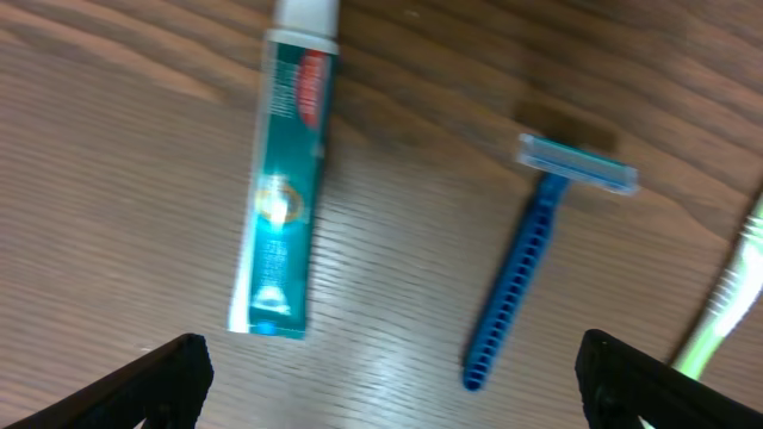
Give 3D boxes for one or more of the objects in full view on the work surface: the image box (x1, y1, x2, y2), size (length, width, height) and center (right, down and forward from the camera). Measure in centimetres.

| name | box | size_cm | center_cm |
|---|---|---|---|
| blue razor | [463, 135, 638, 391] | [11.2, 4.4, 1.8] | [5.6, 2.7, 15.9] |

